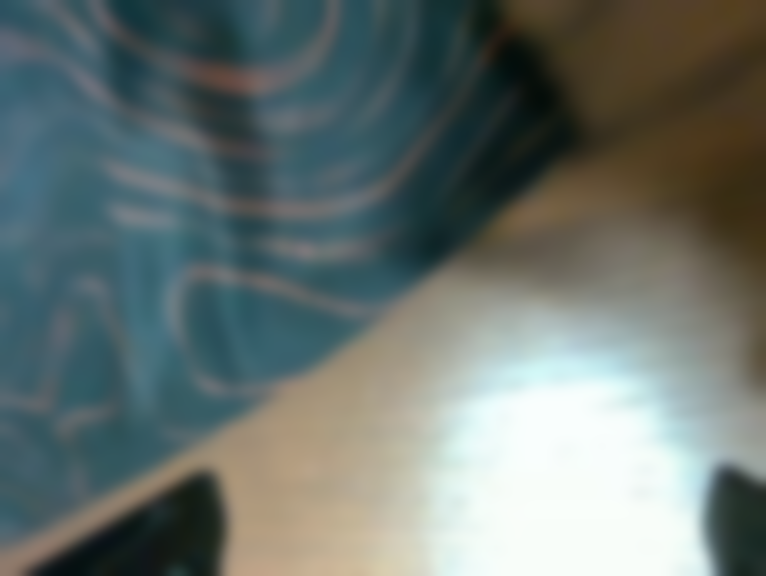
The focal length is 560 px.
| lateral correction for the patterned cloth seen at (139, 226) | 10.4 cm to the left. |
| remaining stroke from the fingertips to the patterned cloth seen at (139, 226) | 10.2 cm. |
